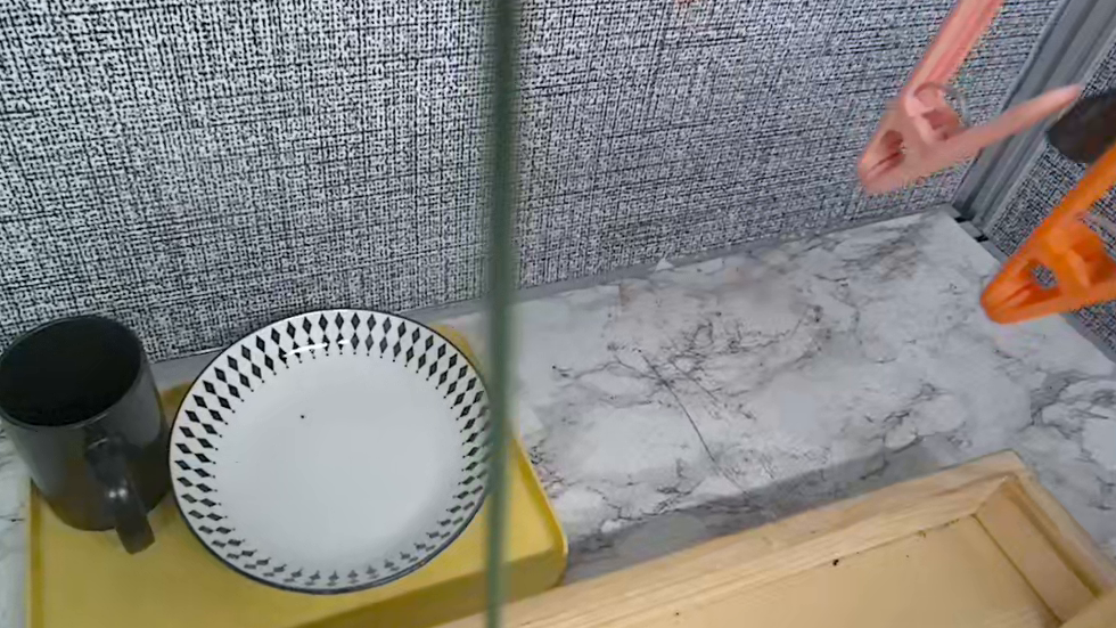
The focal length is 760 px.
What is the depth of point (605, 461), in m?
0.529
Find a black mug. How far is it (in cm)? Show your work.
Location: (72, 377)
Edge pixels: (42, 326), (152, 536)
Span in the image = √((152 − 42)² + (536 − 326)²) = 237 px
Physical span ≈ 13.1 cm
Depth = focal length × physical span / span in the image = 760 × 13.1 / 237 = 42.0 cm
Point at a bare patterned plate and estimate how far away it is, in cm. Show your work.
Location: (329, 425)
Edge pixels: (170, 450), (486, 450)
Span in the image = 486 − 170 = 316 px
Physical span ≈ 19.6 cm
Depth = focal length × physical span / span in the image = 760 × 19.6 / 316 = 47.1 cm
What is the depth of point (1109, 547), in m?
0.515
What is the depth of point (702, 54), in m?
0.574
